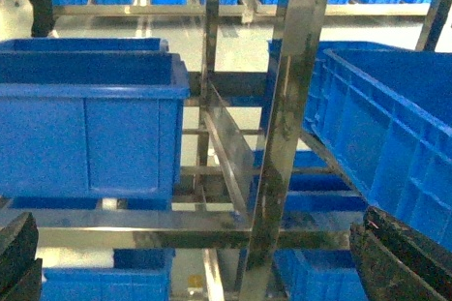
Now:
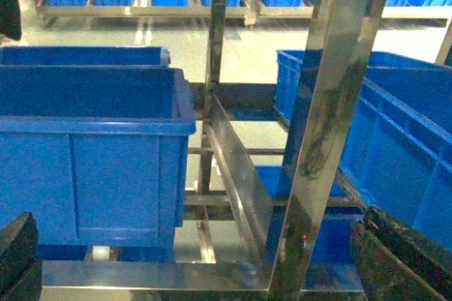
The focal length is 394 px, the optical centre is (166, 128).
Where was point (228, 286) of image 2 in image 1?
[218, 228]
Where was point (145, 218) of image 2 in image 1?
[147, 172]
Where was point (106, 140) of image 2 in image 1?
[114, 104]
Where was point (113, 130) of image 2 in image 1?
[120, 94]
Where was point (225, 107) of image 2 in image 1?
[220, 94]
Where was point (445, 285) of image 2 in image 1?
on the gripper
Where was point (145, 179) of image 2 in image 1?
[147, 138]
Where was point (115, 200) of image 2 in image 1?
[121, 157]
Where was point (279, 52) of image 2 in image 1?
[269, 42]
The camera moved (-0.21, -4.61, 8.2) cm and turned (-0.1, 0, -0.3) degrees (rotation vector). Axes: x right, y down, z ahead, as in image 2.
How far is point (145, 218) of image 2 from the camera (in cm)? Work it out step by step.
Match in image 1: (147, 172)
Lens distortion: small
Corrected for the turn = (147, 172) rotated by (0.1, 0, 0.3) degrees = (147, 171)
Parallax in y = 171 - 218 = -47 px
Pixels from centre = 171 - 128 = 43 px
Depth = (focal length * move down - pixels from centre * move ahead) / parallax = (394 * (-4.61) - 43 * 8.2) / (-47) = (-1816.34 - 352.6) / (-47) = -2168.94 / (-47) = 46.1 cm
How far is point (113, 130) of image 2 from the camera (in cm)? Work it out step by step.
Match in image 1: (120, 94)
Lens distortion: small
Corrected for the turn = (120, 94) rotated by (0.1, 0, 0.3) degrees = (120, 93)
Parallax in y = 93 - 130 = -37 px
Pixels from centre = 93 - 128 = -35 px
Depth = (focal length * move down - pixels from centre * move ahead) / parallax = (394 * (-4.61) - (-35) * 8.2) / (-37) = (-1816.34 - (-287)) / (-37) = -1529.34 / (-37) = 41.3 cm
